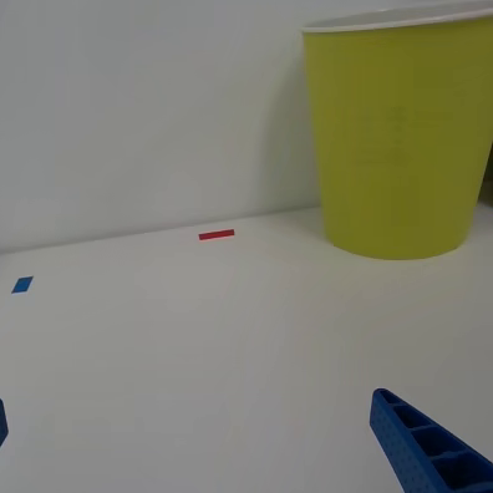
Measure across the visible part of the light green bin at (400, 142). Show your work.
True span ≈ 28.2 cm
Edges: (395, 10), (426, 256)
Span in the image = √((426 − 395)² + (256 − 10)²) = 248 px
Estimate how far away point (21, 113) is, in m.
0.591
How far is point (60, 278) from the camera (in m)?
0.594
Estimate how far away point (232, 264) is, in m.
0.563
